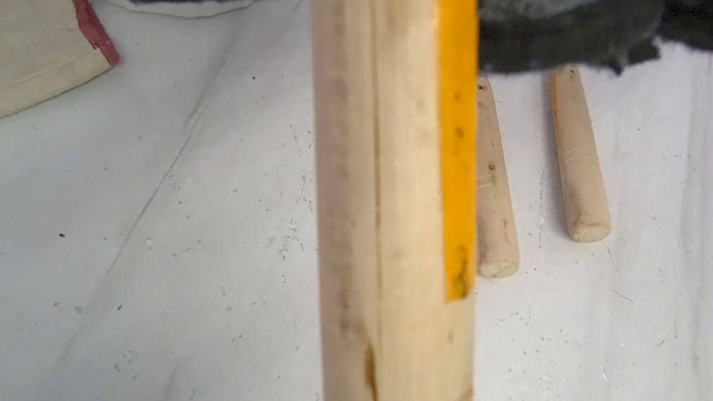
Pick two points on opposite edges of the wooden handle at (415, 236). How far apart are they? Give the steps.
Actual size ~ 2.1 cm
Opposite edges: (319, 236), (474, 236)
Size in the image = 474 - 319 = 155 px
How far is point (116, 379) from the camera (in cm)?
21.4
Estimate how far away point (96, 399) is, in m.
0.21
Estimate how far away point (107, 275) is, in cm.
23.3
